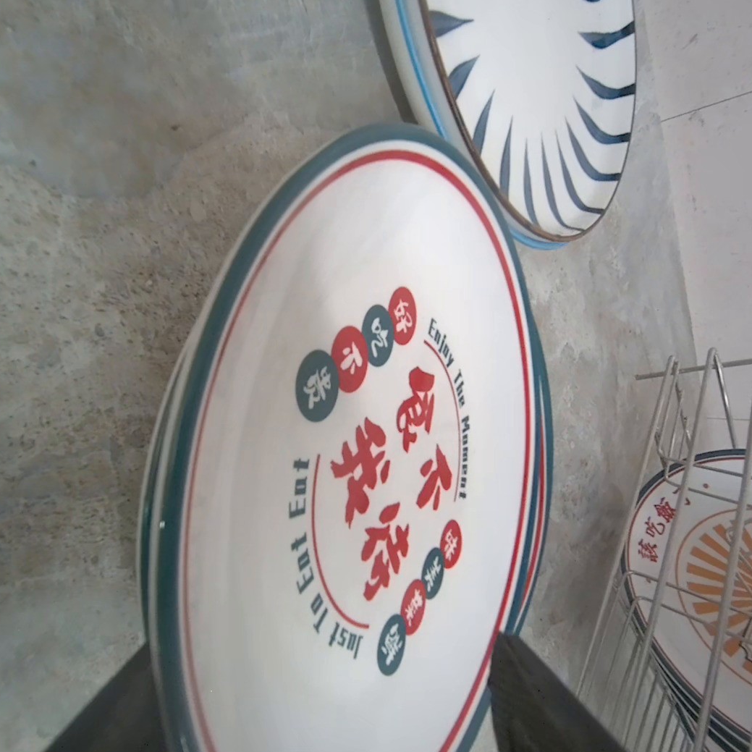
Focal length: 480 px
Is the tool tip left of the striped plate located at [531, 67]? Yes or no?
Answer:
yes
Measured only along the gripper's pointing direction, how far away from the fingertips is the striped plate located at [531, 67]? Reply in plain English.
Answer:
0.204 m or so.
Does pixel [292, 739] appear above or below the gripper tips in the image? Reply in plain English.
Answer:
In the image, pixel [292, 739] is below the gripper tips.
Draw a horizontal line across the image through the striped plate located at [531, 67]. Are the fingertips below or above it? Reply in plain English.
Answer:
In the image, the fingertips are below the striped plate located at [531, 67].
